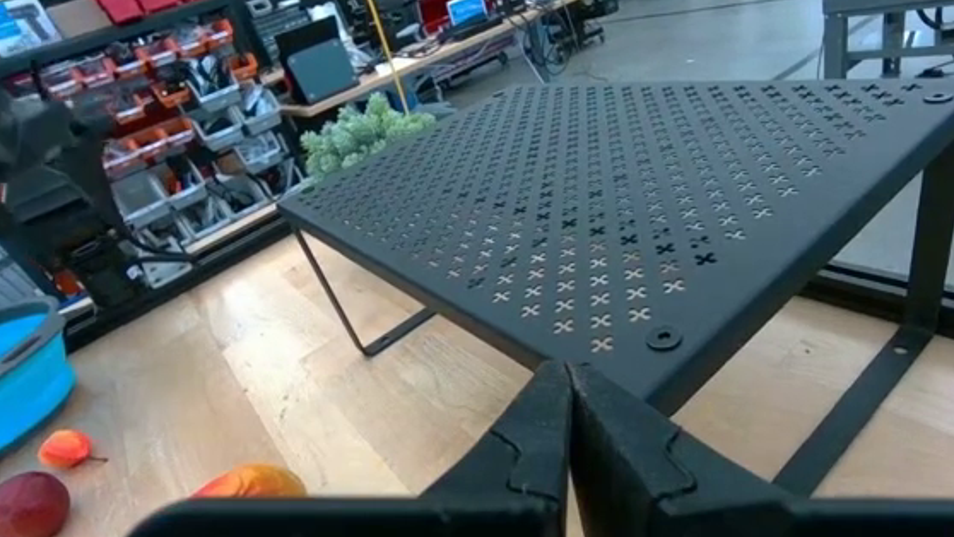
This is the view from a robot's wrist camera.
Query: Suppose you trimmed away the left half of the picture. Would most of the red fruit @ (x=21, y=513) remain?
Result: No.
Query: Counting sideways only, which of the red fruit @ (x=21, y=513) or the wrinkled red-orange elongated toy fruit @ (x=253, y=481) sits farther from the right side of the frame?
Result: The red fruit.
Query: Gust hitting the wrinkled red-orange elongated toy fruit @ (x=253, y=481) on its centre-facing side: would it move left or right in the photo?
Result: Left.
